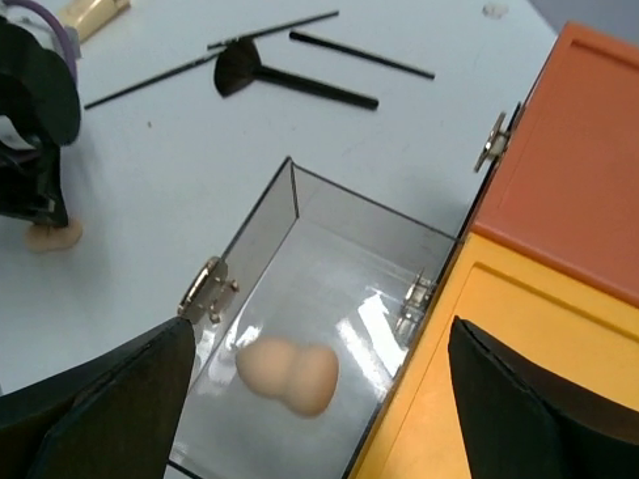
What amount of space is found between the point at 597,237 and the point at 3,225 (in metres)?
0.518

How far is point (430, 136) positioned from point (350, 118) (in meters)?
0.090

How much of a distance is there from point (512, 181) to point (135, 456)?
22.5 cm

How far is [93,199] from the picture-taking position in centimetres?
52.5

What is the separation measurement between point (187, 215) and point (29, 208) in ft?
0.472

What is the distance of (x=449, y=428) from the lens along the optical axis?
21.1 cm

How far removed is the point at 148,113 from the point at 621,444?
58.1 cm

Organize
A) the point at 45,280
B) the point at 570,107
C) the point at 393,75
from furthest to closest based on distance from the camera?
the point at 393,75, the point at 45,280, the point at 570,107

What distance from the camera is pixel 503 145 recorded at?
29.5cm

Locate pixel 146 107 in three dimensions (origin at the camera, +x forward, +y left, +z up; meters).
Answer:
(0.574, 0.188, 0.142)

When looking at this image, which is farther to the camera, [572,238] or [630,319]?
[572,238]

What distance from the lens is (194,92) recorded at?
58.4 centimetres

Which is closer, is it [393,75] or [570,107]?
[570,107]

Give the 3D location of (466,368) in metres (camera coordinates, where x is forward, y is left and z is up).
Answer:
(0.127, -0.037, -0.033)

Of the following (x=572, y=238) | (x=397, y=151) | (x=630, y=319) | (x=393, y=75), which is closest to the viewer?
(x=630, y=319)

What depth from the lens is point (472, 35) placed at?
626 millimetres

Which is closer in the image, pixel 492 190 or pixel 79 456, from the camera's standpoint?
pixel 79 456

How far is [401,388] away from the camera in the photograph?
0.717ft

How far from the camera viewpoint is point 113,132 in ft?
1.837

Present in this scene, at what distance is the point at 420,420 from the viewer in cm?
21.3

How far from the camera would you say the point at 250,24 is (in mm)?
629

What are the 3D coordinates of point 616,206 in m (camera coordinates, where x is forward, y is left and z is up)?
(0.260, -0.154, 0.017)

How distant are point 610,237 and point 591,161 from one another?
45 mm
